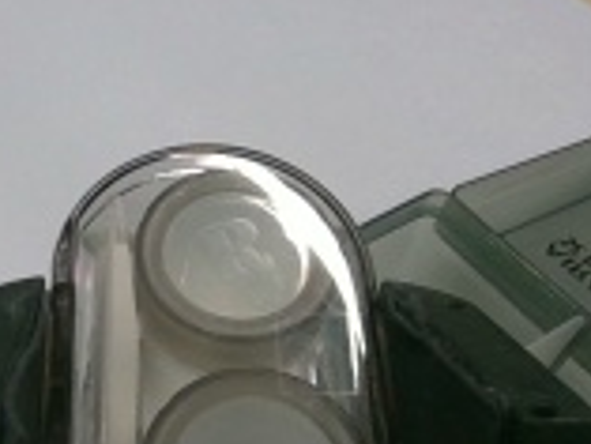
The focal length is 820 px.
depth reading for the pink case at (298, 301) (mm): No pink case in this image
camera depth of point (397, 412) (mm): 90
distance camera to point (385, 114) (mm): 316
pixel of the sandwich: No sandwich visible
